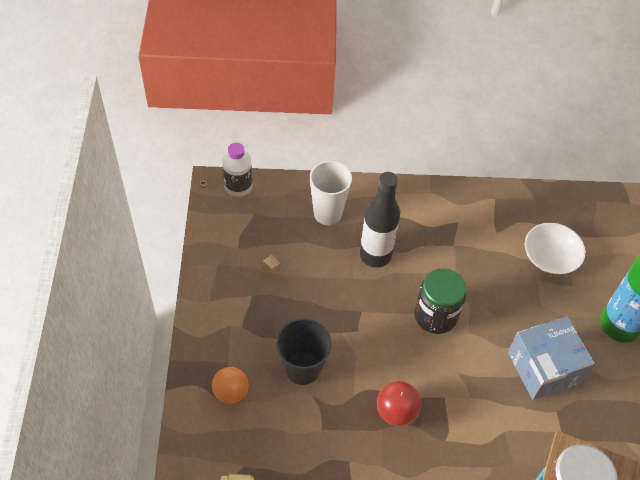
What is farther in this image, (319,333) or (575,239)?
(575,239)

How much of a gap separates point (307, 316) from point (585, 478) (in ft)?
1.827

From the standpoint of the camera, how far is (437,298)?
1.473 m

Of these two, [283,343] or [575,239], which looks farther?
[575,239]

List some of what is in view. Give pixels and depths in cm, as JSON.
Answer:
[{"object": "bowl", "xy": [554, 248], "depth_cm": 165.9}, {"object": "box", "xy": [550, 357], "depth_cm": 145.4}]

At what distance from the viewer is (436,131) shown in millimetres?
2688

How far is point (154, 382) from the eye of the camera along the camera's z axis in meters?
2.208

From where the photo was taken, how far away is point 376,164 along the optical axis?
261.0 centimetres

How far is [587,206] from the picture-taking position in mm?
1720

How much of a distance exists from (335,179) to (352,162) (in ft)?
3.205

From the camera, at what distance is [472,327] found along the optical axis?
1566mm

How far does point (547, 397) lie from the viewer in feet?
4.915

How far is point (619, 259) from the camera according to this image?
1.656 metres

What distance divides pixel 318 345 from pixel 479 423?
29.7cm

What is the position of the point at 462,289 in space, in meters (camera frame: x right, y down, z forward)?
(0.239, 0.083, 1.484)

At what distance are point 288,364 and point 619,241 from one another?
0.701m

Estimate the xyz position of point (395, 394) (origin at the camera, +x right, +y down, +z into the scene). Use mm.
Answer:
(121, 248, 1420)
